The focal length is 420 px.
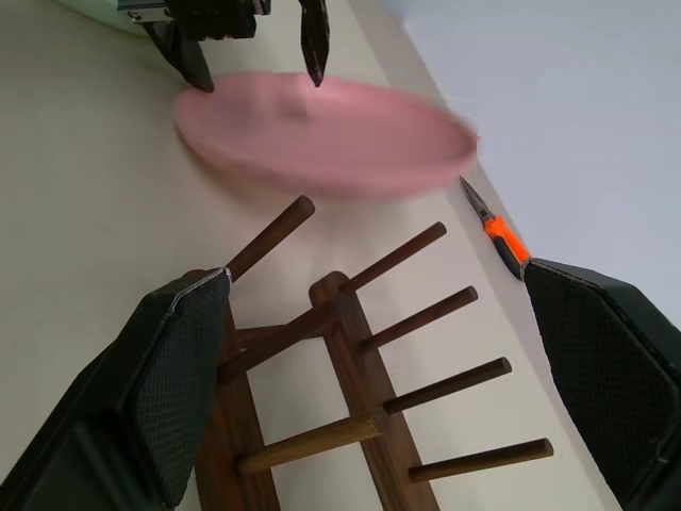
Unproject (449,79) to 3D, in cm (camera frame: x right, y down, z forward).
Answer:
(18.4, -28.5, 67.8)

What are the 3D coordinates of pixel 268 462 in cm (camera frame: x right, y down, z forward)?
(-2.5, 7.8, 15.7)

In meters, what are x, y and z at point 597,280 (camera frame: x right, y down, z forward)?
(0.048, 0.005, 0.077)

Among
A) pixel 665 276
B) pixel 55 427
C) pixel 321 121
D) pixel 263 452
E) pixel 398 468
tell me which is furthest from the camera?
pixel 665 276

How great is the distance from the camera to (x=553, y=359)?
0.088 meters

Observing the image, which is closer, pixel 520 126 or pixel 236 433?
pixel 236 433

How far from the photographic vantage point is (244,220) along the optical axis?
253mm

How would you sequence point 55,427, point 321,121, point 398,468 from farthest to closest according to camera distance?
point 321,121, point 398,468, point 55,427

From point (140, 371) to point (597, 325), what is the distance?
2.95 inches

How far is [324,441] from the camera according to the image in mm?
137

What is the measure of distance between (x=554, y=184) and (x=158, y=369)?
623mm

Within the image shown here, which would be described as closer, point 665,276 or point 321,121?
point 321,121

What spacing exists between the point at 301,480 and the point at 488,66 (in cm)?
64.4

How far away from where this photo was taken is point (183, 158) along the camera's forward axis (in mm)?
243

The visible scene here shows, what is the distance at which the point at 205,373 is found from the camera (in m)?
0.082

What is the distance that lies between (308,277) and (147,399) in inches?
8.31

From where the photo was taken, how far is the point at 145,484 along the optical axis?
0.062 m

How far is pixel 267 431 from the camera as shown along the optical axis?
19.8 centimetres

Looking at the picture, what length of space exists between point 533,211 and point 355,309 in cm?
44.1

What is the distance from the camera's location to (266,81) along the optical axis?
1.031 feet

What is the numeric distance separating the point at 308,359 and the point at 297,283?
0.049 metres

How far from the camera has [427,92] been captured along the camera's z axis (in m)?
0.656

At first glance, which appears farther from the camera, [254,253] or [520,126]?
[520,126]
